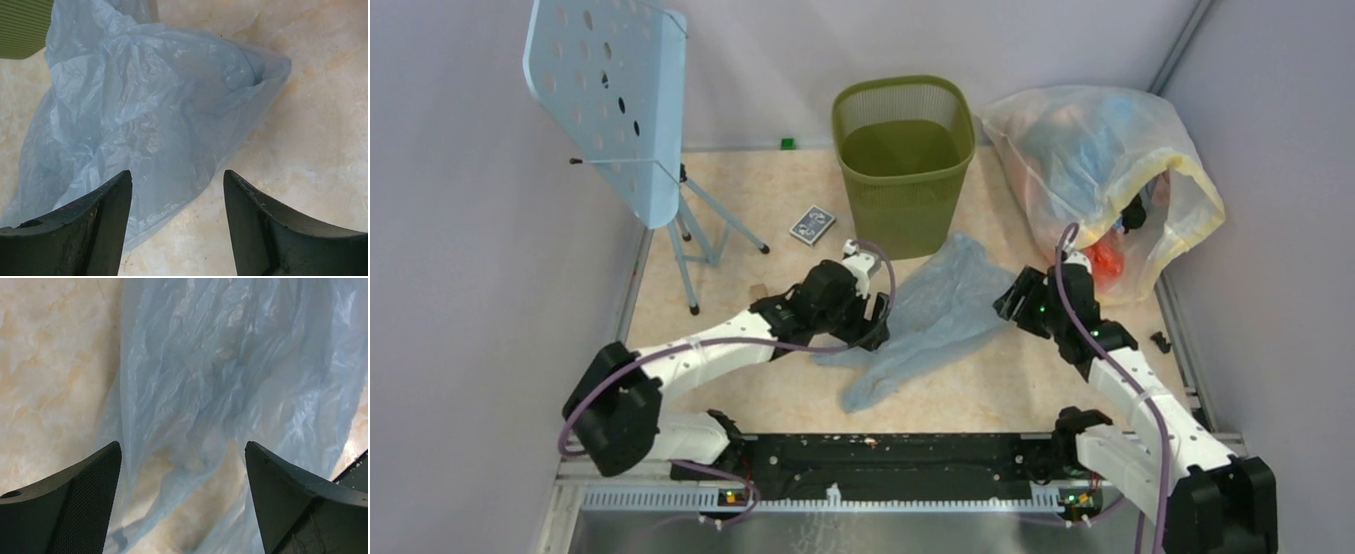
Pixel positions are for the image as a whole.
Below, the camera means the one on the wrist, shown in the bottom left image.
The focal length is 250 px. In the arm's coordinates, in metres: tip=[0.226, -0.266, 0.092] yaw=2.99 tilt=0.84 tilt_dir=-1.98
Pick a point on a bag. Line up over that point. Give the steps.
Bag: pixel (234, 364)
Going straight down, the gripper lands at: (160, 431)
Gap right in the image ≈ 0.072 m
Gap up in the image ≈ 0.062 m
Image right, in the arm's axes = (cos(yaw), sin(yaw)) = (cos(2.99), sin(2.99)) = (-0.989, 0.151)
Image up, in the arm's axes = (-sin(yaw), cos(yaw)) = (-0.151, -0.989)
Move = gap right · image right + gap up · image up = 0.072 · (-0.989, 0.151) + 0.062 · (-0.151, -0.989) = (-0.081, -0.050) m
Target = tip + move = (0.226, -0.266) + (-0.081, -0.050) = (0.145, -0.316) m
Distance to move = √((-0.081)² + (-0.050)²) = 0.095 m
Lined up before moving (within 0.02 m)? 0.095 ≥ 0.02, so no
